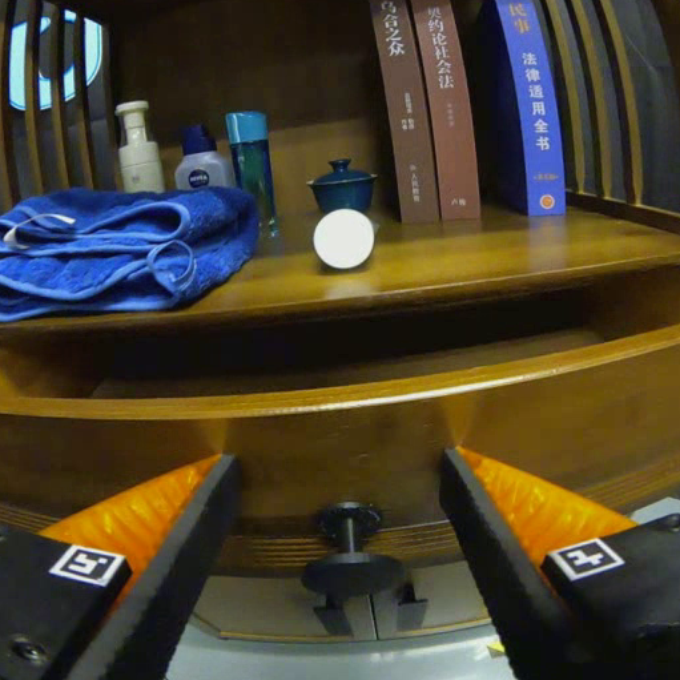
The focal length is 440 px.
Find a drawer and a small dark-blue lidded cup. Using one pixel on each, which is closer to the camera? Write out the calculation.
Drawer: at (354, 415), depth ≈ 13.0 cm
Small dark-blue lidded cup: at (342, 185), depth ≈ 42.5 cm
Compare the depths: 13.0 < 42.5
Answer: drawer
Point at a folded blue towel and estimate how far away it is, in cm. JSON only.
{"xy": [115, 249], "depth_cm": 22.6}
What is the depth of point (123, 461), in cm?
13.4
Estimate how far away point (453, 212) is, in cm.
39.7
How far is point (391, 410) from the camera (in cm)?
13.0
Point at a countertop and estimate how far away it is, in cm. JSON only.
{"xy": [487, 257], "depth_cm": 25.9}
